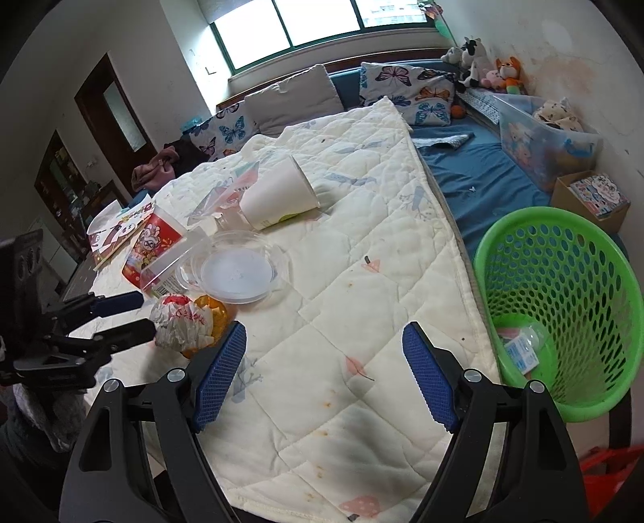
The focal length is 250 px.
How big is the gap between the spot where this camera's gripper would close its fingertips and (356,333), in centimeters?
6.4

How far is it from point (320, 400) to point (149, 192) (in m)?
1.97

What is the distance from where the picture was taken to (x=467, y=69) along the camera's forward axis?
97.1cm

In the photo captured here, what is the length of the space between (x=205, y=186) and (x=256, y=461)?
1.829ft

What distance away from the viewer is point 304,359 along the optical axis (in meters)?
0.18

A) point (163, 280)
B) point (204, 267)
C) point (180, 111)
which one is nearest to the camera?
point (204, 267)

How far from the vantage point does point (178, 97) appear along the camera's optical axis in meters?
1.50

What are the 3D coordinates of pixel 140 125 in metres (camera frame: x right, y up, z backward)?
(-1.790, 1.304, -1.644)

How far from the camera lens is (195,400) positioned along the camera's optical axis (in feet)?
0.20

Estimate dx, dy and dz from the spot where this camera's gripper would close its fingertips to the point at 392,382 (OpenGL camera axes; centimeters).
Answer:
(4.6, -4.8, -2.2)

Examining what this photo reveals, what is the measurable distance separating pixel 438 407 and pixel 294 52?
2525mm

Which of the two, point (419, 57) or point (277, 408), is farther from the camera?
point (419, 57)

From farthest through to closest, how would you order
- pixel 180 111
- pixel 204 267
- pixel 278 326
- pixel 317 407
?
pixel 180 111
pixel 204 267
pixel 278 326
pixel 317 407

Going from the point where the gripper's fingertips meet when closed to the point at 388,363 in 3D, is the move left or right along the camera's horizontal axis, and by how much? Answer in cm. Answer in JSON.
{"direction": "right", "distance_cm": 4.4}

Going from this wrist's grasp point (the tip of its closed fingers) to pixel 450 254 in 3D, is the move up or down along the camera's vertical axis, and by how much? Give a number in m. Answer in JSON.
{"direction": "up", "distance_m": 0.042}

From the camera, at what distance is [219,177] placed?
0.53 metres

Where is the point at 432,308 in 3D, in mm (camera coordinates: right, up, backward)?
(84, -38, -178)

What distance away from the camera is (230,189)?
0.915ft

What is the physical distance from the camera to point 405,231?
0.782 feet

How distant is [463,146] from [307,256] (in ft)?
3.32

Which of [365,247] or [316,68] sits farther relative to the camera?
[316,68]

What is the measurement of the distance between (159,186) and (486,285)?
6.469 ft

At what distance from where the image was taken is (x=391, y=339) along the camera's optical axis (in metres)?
0.17

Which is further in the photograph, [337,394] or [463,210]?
[463,210]

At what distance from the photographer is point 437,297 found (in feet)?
0.60

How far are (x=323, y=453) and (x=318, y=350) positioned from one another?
82mm

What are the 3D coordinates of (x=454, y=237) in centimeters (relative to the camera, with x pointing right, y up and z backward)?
(12.6, 2.1, -21.7)
